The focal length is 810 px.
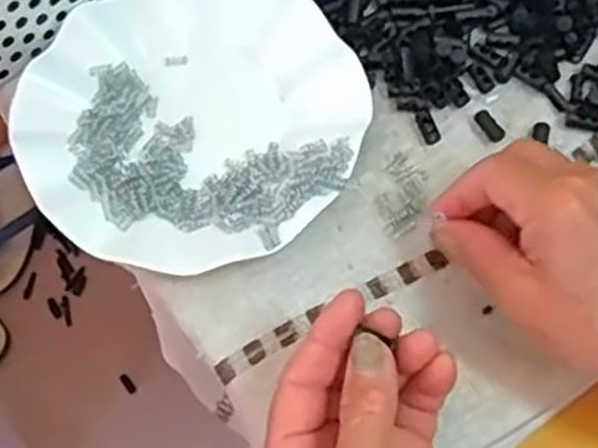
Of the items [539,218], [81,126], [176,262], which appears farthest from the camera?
[81,126]

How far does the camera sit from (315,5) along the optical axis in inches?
17.84

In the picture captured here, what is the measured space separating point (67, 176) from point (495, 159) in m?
0.218

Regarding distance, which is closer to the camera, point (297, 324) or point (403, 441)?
point (403, 441)

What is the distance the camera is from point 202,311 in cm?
40.6

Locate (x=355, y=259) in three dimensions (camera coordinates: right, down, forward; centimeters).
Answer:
(2.9, 1.8, 42.0)

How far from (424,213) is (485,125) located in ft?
0.212

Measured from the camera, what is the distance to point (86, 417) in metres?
0.899

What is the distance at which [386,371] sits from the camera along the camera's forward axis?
1.085 ft

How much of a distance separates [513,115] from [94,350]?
62.5cm

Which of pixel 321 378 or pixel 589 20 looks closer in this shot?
pixel 321 378

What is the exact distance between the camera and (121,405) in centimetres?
92.3

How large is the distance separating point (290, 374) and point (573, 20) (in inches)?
10.18

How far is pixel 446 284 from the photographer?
1.349 ft

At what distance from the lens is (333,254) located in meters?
0.421

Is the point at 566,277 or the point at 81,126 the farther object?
the point at 81,126

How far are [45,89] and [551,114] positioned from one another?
0.280m

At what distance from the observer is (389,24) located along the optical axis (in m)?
0.475

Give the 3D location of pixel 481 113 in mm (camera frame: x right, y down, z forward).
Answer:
(99, -61, 446)

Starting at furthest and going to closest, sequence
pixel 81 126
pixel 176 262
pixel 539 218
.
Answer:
pixel 81 126 → pixel 176 262 → pixel 539 218

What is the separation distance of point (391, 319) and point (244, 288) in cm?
9.0

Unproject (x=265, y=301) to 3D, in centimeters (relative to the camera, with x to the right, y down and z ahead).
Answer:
(-1.7, 3.9, 41.0)

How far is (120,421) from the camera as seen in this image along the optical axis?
0.916m
